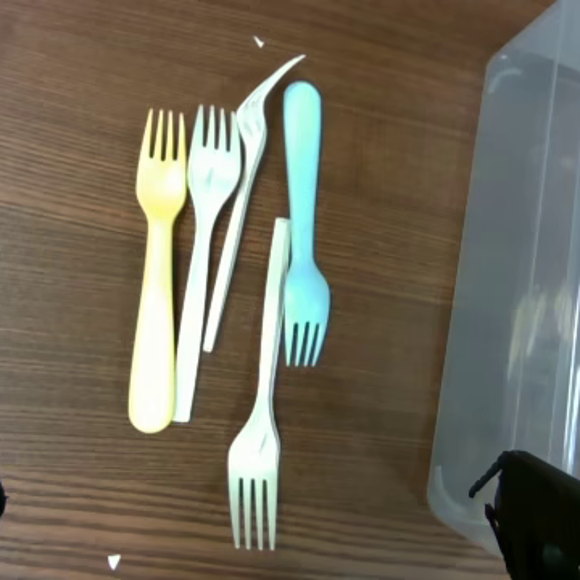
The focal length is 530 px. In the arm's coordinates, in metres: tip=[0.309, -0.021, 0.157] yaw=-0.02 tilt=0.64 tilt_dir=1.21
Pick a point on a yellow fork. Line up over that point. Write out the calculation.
Yellow fork: at (161, 166)
Spot straight below the gripper: (165, 404)
Error right in the image ≈ -0.006 m
Error up in the image ≈ 0.120 m
Image right, in the arm's axes = (cos(yaw), sin(yaw)) = (cos(-0.02), sin(-0.02)) = (1.000, -0.020)
Image up, in the arm's axes = (-sin(yaw), cos(yaw)) = (0.020, 1.000)
Move = error right * image right + error up * image up = -0.006 * (1.000, -0.020) + 0.120 * (0.020, 1.000) = (-0.004, 0.120) m
Goal = tip + move = (0.309, -0.021) + (-0.004, 0.120) = (0.305, 0.099) m
Length of the move = sqrt((-0.004)^2 + 0.120^2) = 0.120 m
Lined up already (within 0.02 m)? 0.120 >= 0.02, so no
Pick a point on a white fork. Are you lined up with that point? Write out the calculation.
White fork: at (255, 450)
Spot straight below the gripper: (165, 404)
Error right in the image ≈ 0.045 m
Error up in the image ≈ -0.023 m
Image right, in the arm's axes = (cos(yaw), sin(yaw)) = (cos(-0.02), sin(-0.02)) = (1.000, -0.020)
Image up, in the arm's axes = (-sin(yaw), cos(yaw)) = (0.020, 1.000)
Move = error right * image right + error up * image up = 0.045 * (1.000, -0.020) + (-0.023) * (0.020, 1.000) = (0.045, -0.024) m
Goal = tip + move = (0.309, -0.021) + (0.045, -0.024) = (0.354, -0.045) m
Length of the move = sqrt(0.045^2 + (-0.024)^2) = 0.051 m
Lined up (within 0.02 m)? 0.051 >= 0.02, so no
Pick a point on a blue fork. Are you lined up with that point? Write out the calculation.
Blue fork: at (308, 298)
Spot straight below the gripper: (165, 404)
Error right in the image ≈ 0.072 m
Error up in the image ≈ 0.054 m
Image right, in the arm's axes = (cos(yaw), sin(yaw)) = (cos(-0.02), sin(-0.02)) = (1.000, -0.020)
Image up, in the arm's axes = (-sin(yaw), cos(yaw)) = (0.020, 1.000)
Move = error right * image right + error up * image up = 0.072 * (1.000, -0.020) + 0.054 * (0.020, 1.000) = (0.073, 0.053) m
Goal = tip + move = (0.309, -0.021) + (0.073, 0.053) = (0.382, 0.032) m
Length of the move = sqrt(0.073^2 + 0.053^2) = 0.090 m
Lined up (within 0.02 m)? 0.090 >= 0.02, so no
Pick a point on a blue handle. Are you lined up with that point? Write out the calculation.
Blue handle: at (302, 111)
Spot straight below the gripper: (165, 404)
Error right in the image ≈ 0.070 m
Error up in the image ≈ 0.159 m
Image right, in the arm's axes = (cos(yaw), sin(yaw)) = (cos(-0.02), sin(-0.02)) = (1.000, -0.020)
Image up, in the arm's axes = (-sin(yaw), cos(yaw)) = (0.020, 1.000)
Move = error right * image right + error up * image up = 0.070 * (1.000, -0.020) + 0.159 * (0.020, 1.000) = (0.073, 0.158) m
Goal = tip + move = (0.309, -0.021) + (0.073, 0.158) = (0.382, 0.137) m
Length of the move = sqrt(0.073^2 + 0.158^2) = 0.174 m
Lined up (within 0.02 m)? 0.174 >= 0.02, so no
